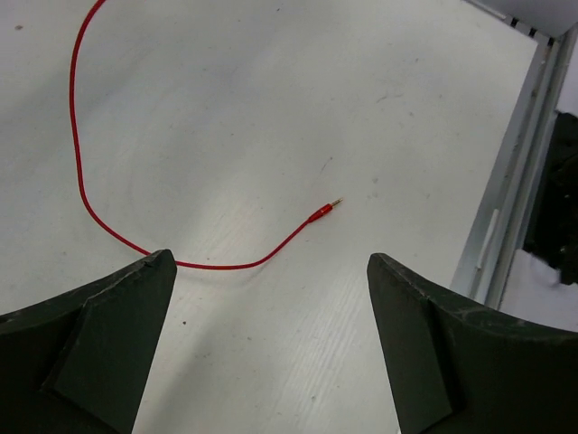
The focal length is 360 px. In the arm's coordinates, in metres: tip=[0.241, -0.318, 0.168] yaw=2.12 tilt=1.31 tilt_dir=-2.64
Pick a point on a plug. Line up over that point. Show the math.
Plug: pixel (324, 212)
Where the gripper would land: (241, 316)
Offset right in the image ~ 0.070 m
Offset up in the image ~ 0.094 m
Image right, in the arm's axes = (cos(yaw), sin(yaw)) = (cos(2.12), sin(2.12)) = (-0.522, 0.853)
Image up, in the arm's axes = (-sin(yaw), cos(yaw)) = (-0.853, -0.522)
Move = offset right * image right + offset up * image up = 0.070 * (-0.522, 0.853) + 0.094 * (-0.853, -0.522) = (-0.117, 0.011) m
Goal = tip + move = (0.241, -0.318) + (-0.117, 0.011) = (0.124, -0.307) m
Length of the move = sqrt((-0.117)**2 + 0.011**2) = 0.118 m
Lined up already (within 0.02 m)? 0.118 >= 0.02, so no
